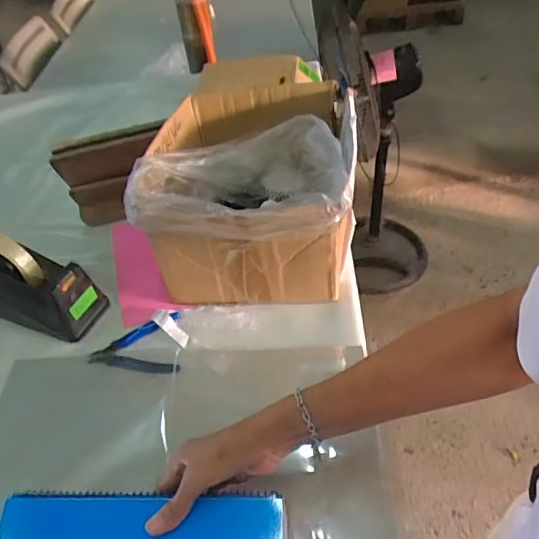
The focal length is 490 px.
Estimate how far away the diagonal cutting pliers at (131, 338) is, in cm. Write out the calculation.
Edges: (88, 360), (179, 369)
True span parallel to the image plane ~ 11.6 cm
Span in pixels = sqrt((179 - 88)**2 + (369 - 360)**2) = 91 px
Depth = focal length * true span / span in pixels = 490 * 11.6 / 91 = 62.5 cm
